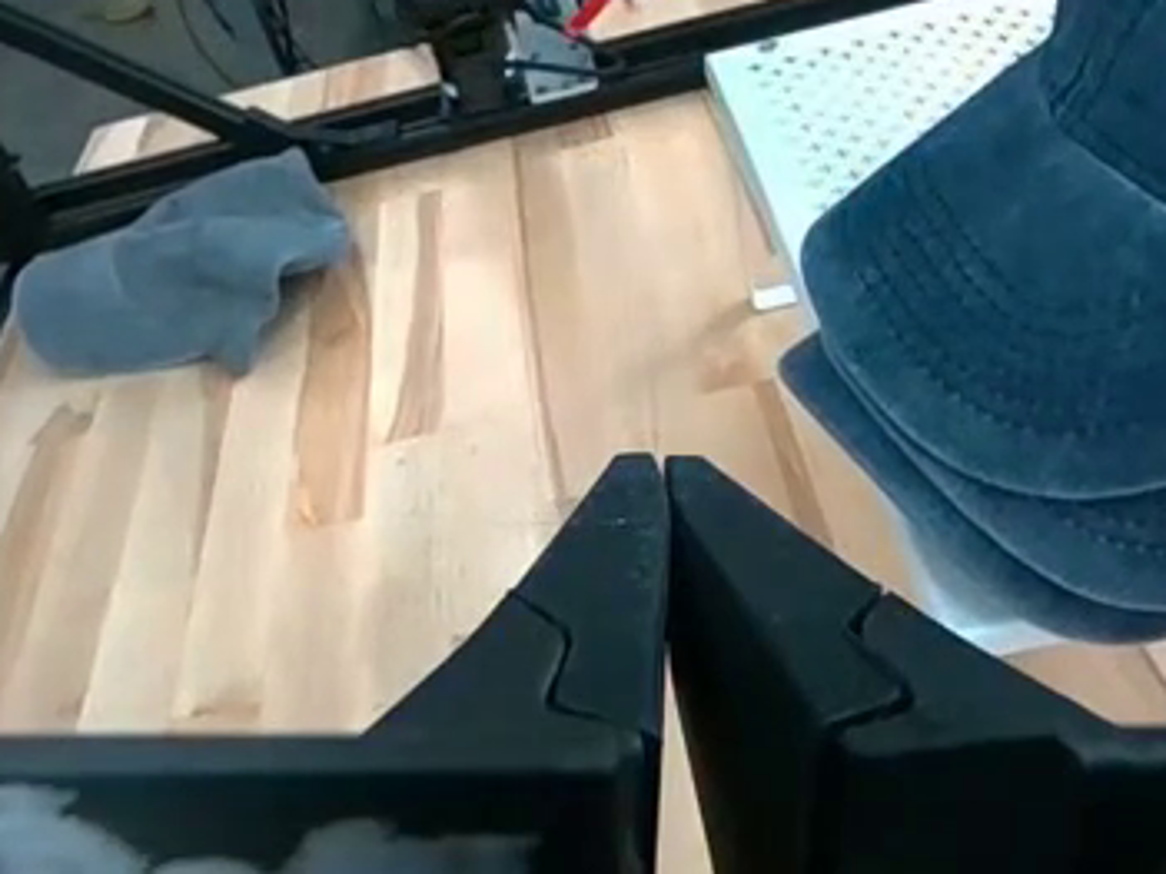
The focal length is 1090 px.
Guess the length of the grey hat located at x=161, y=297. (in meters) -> Roughly 0.211 m
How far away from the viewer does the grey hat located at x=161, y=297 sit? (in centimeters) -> Roughly 68.3 cm
